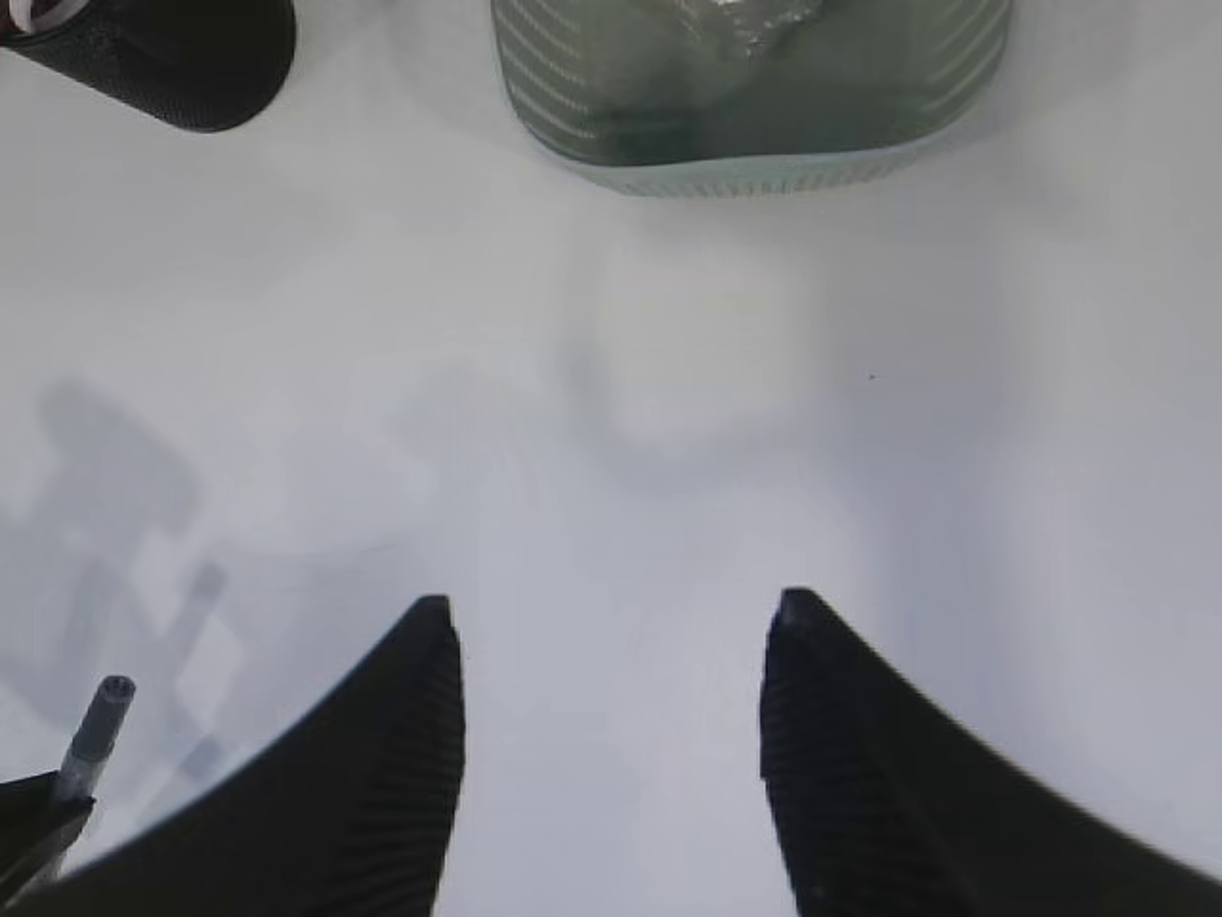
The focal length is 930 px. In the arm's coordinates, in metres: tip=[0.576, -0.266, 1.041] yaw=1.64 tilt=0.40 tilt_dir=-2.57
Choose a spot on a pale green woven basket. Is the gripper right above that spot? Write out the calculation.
Pale green woven basket: at (646, 109)
Where the gripper would land: (721, 437)
Gap right in the picture ≈ -0.030 m
Gap up in the picture ≈ 0.127 m
Picture right, in the arm's axes = (cos(yaw), sin(yaw)) = (cos(1.64), sin(1.64)) = (-0.069, 0.998)
Picture up, in the arm's axes = (-sin(yaw), cos(yaw)) = (-0.998, -0.069)
Move = gap right × picture right + gap up × picture up = -0.030 × (-0.069, 0.998) + 0.127 × (-0.998, -0.069) = (-0.125, -0.039) m
Target = tip + move = (0.576, -0.266) + (-0.125, -0.039) = (0.451, -0.305) m
Length of the move = √((-0.125)² + (-0.039)²) = 0.131 m
Lined up (within 0.02 m)? 0.131 ≥ 0.02, so no
